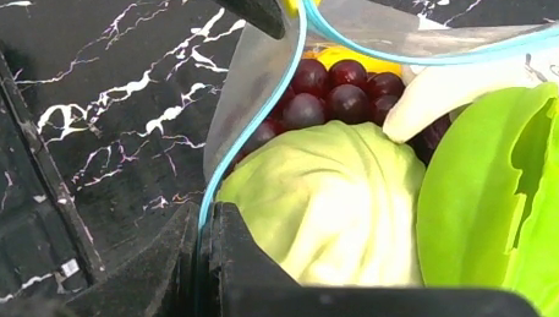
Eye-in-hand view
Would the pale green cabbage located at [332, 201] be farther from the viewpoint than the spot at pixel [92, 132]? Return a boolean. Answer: False
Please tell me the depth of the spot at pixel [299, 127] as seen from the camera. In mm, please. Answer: 223 mm
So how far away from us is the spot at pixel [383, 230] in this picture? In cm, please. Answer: 18.8 cm
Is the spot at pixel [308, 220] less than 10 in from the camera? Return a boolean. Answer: True
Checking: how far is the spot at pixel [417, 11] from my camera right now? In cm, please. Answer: 39.6 cm
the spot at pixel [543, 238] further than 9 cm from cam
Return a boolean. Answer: True
